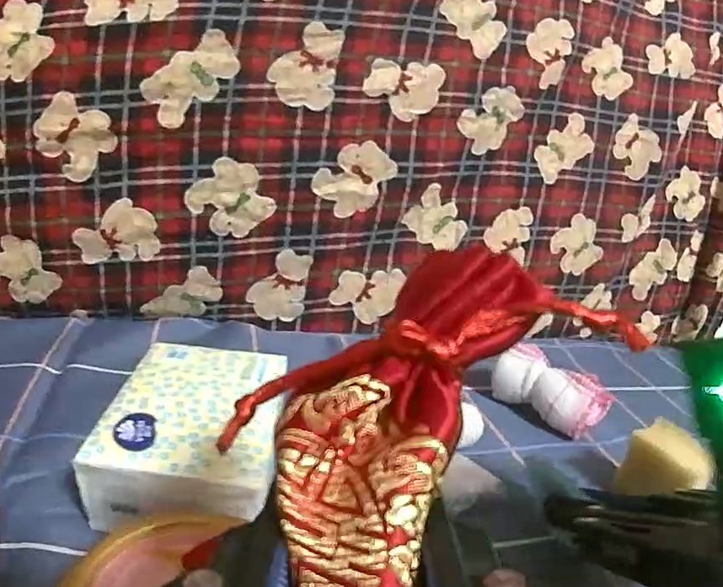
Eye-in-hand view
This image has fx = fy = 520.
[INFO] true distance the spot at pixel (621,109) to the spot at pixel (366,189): 0.323 meters.
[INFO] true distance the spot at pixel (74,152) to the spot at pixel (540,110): 0.444 meters.
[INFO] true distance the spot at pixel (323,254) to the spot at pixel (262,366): 0.196 meters.
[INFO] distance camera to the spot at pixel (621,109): 0.519 meters.
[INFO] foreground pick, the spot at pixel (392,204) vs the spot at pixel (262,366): The spot at pixel (262,366).
